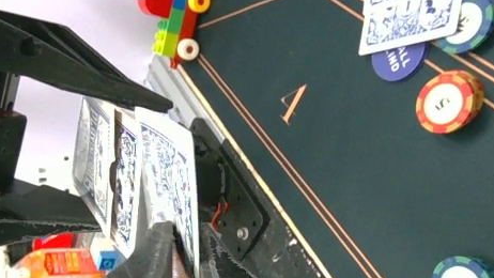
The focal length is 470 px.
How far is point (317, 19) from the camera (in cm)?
44.2
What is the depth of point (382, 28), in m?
0.369
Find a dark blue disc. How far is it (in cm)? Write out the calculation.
Position in the image: (397, 61)
Edges: (374, 70), (423, 59)
Span in pixels = √((423 - 374)² + (70 - 59)²) = 50 px
Real span ≈ 3.8 cm
Depth = focal length · real span / span in pixels = 470 · 3.8 / 50 = 35.7 cm
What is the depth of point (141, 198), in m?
0.187
